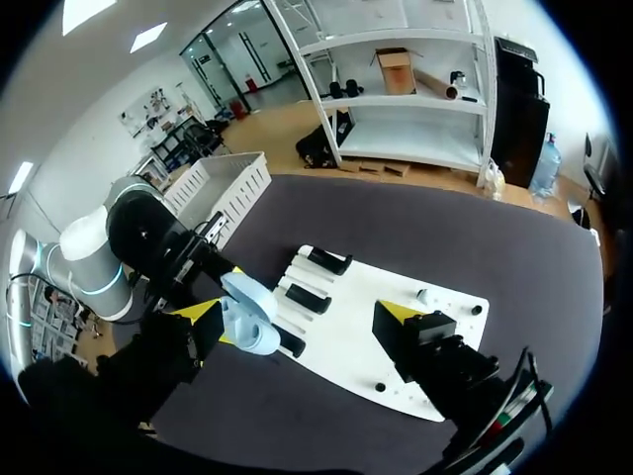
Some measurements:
Find the distance between the surface at [272, 65] and the camera. (in m)
about 2.9 meters
Under 0.1 meters from the camera, the surface at [466, 323]? Return a boolean.
false
please estimate depth for the surface at [220, 108]
(in m)
about 3.8 meters
Is the surface at [167, 134] more in the foreground than the surface at [173, 317]? Return a boolean.
false
Find the distance between the surface at [204, 111] and the camera. (in m)
about 3.7 meters
The surface at [232, 61] is how far from the camera? (in m)
about 2.9 meters
